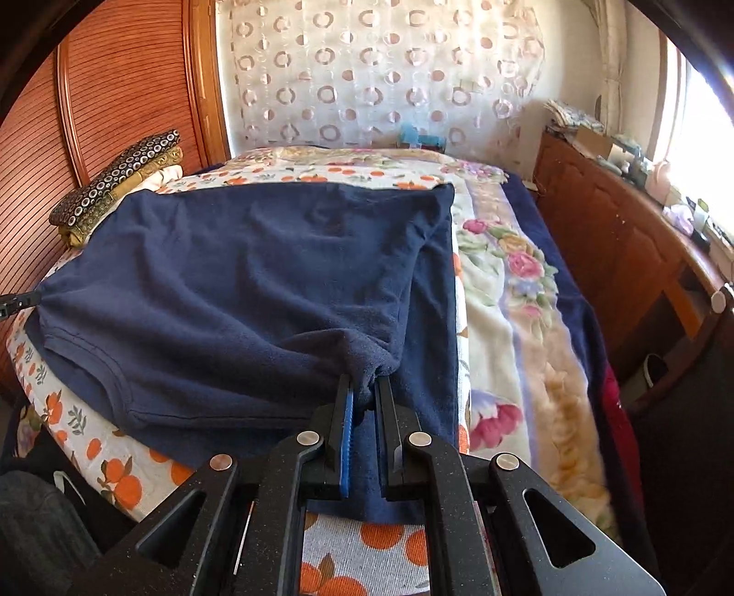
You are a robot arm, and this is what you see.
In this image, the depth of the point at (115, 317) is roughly 0.183 metres.
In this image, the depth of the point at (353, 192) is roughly 0.303 metres.
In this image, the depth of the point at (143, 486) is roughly 0.117 metres.
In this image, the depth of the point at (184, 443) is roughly 0.138 metres.
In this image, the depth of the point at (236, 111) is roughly 1.759 metres.
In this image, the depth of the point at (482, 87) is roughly 1.392 metres.
